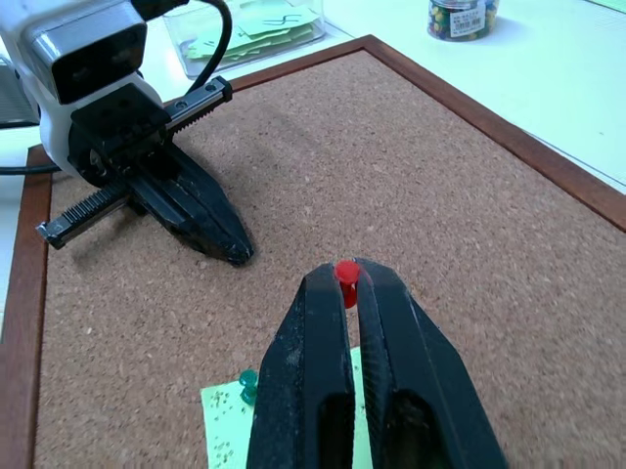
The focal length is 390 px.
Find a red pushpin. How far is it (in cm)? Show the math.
Pixel: (345, 274)
Edges: (347, 260), (347, 308)
Apparent size = 308 − 260 = 48 px
Physical size ≈ 1.2 cm
Depth = focal length × physical size / apparent size = 390 × 1.2 / 48 = 9.8 cm
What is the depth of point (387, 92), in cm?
27.7
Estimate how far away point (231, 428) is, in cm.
14.0
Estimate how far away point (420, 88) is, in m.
0.277
